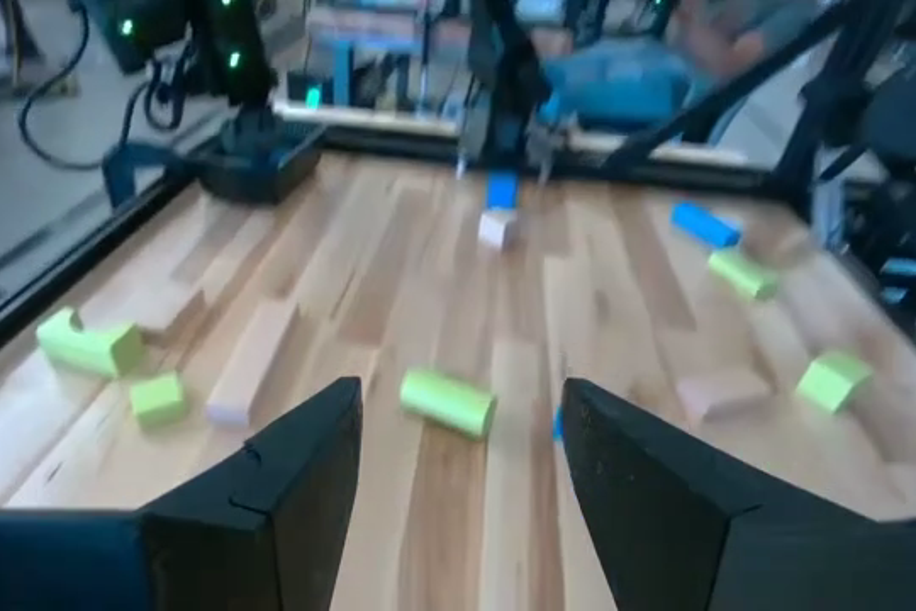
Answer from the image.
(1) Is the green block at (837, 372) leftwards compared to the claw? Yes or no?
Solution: no
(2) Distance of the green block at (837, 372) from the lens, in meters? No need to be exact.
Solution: 0.40 m
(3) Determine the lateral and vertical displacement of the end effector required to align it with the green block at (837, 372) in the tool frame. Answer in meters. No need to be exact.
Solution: 0.29 m right / 0.12 m down
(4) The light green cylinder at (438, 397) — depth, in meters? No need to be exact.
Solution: 0.37 m
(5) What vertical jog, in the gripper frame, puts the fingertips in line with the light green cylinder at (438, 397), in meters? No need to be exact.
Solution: 0.13 m down
